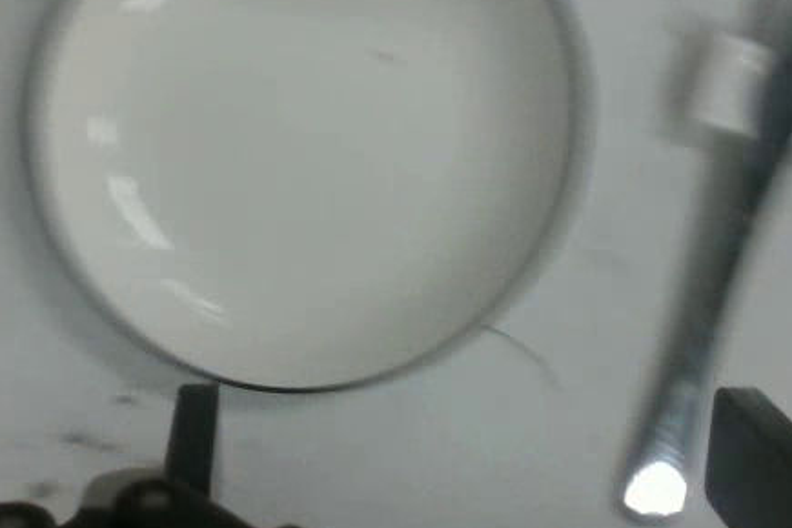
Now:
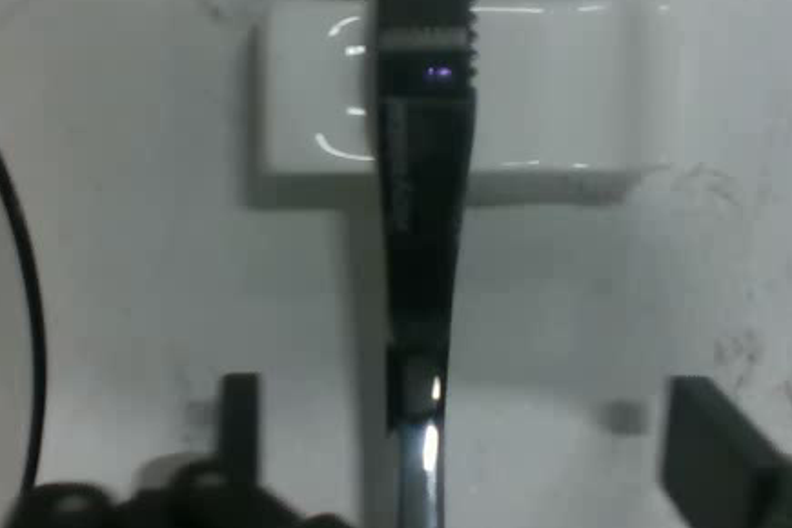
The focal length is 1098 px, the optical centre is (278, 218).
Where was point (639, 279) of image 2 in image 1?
out of view
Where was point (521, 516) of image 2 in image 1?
[773, 322]
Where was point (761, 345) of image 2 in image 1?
out of view
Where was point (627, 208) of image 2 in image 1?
out of view
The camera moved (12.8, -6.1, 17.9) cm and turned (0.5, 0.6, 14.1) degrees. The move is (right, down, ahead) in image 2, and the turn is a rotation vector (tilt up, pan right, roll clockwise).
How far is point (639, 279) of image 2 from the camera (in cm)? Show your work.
In image 1: out of view, so can't triangulate
Estimated depth ≈ 21.4 cm
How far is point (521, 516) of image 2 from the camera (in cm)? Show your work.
In image 1: (773, 322)
Lens distortion: small
Without the rotation = (773, 322) rotated by (-0.5, -0.6, -14.1) degrees = (771, 209)
Parallax in y = 209 - 516 = -307 px
Pixels from centre = 209 - 218 = -9 px
Depth = (focal length · move down - pixels from centre · move ahead) / parallax = (1098 · (-6.1) - (-9) · 17.9) / (-307) = (-6697.8 - (-161.1)) / (-307) = -6536.7 / (-307) = 21.3 cm
